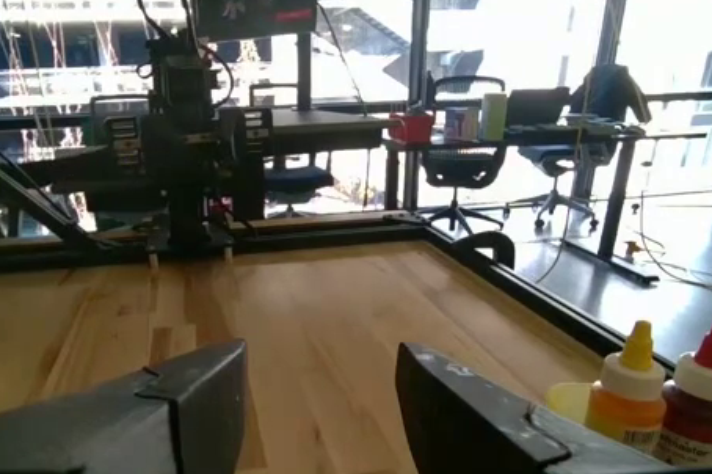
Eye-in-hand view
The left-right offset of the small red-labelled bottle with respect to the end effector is 20.7 centimeters to the right.
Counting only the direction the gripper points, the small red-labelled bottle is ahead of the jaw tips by 12.3 centimeters.
